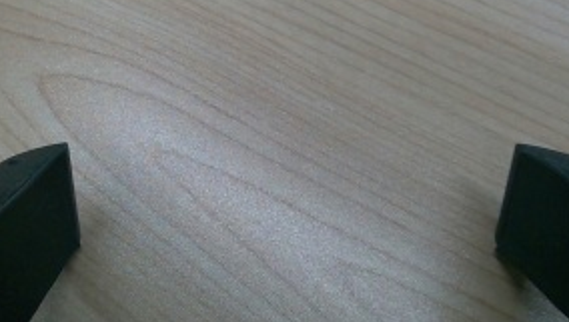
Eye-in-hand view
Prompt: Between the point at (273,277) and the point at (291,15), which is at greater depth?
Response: point at (291,15)

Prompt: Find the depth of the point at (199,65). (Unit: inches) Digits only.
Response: 4.5

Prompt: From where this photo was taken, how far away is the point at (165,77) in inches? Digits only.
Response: 4.4

